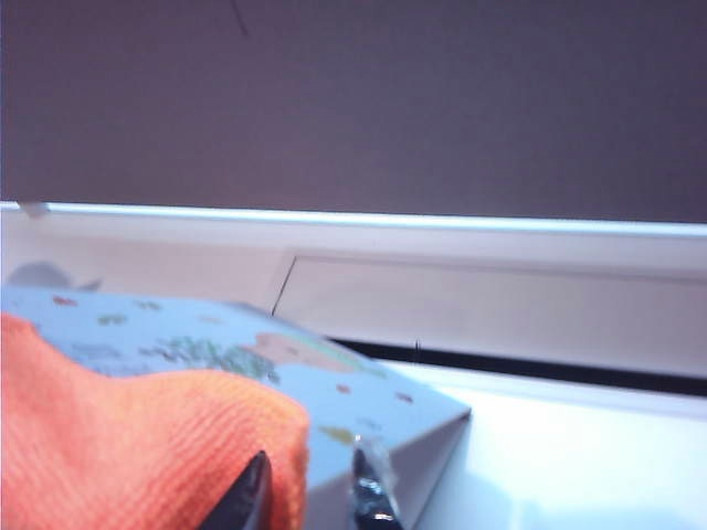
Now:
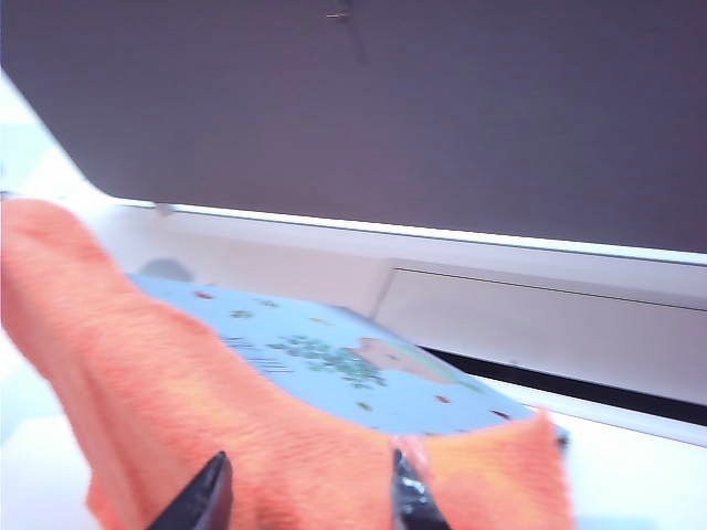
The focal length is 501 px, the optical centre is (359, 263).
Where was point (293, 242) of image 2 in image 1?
[187, 236]
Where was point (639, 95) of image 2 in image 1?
[522, 66]
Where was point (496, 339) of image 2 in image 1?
[403, 321]
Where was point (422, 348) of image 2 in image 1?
[327, 338]
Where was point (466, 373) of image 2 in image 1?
[372, 359]
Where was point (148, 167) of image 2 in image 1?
[11, 161]
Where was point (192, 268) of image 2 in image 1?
[70, 273]
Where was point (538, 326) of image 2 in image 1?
[443, 304]
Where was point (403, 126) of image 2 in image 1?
[293, 104]
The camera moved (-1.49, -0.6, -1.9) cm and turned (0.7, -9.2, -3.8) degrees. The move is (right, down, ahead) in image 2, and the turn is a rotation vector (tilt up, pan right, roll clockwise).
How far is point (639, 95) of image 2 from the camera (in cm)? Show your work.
Same point in image 1: (522, 66)
Lens distortion: small
With the camera's turn undone = (522, 66) rotated by (-0.7, 9.2, 3.8) degrees = (629, 74)
Shift in y = 74 - 95 = -21 px
Pixels from centre = 74 - 263 = -189 px
Depth = (focal length * move down - pixels from centre * move ahead) / shift = (501 * (-0.6) - (-189) * (-1.9)) / (-21) = (-300.6 - 359.1) / (-21) = -659.7 / (-21) = 31.4 cm
